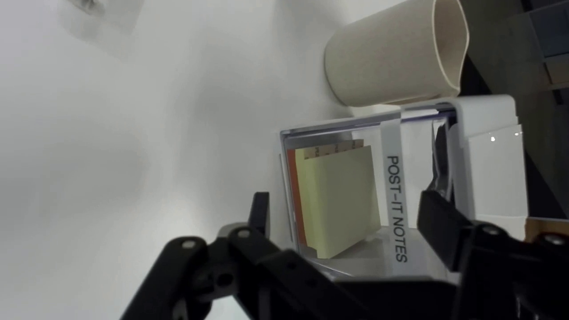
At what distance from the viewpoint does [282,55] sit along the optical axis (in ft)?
0.88

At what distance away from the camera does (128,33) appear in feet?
0.60

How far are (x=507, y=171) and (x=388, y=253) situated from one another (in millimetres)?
98

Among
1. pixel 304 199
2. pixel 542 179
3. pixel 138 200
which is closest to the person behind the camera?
pixel 138 200

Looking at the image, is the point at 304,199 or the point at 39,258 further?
the point at 304,199

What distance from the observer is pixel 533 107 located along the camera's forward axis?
4353 mm

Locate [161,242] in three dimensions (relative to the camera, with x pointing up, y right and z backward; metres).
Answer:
(-0.048, -0.075, -0.194)

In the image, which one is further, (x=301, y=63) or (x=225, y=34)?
(x=301, y=63)

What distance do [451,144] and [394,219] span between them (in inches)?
2.14

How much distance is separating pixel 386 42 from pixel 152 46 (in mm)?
171

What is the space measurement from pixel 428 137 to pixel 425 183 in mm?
26

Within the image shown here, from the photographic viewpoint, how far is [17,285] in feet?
0.48

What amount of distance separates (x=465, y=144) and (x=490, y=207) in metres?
0.05

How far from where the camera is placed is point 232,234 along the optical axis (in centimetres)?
11.8

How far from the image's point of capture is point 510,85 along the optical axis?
3610mm

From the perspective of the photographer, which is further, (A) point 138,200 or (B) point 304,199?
(B) point 304,199

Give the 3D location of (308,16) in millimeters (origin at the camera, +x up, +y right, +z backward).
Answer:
(131, 19, -292)

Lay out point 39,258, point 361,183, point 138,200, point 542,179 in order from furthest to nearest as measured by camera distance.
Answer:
1. point 542,179
2. point 361,183
3. point 138,200
4. point 39,258

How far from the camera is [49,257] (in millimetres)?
156

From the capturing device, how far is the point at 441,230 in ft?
0.47

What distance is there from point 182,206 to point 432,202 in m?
0.14

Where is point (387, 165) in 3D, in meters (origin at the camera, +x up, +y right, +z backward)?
(-0.002, 0.058, -0.190)

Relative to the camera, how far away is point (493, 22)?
323.2 cm
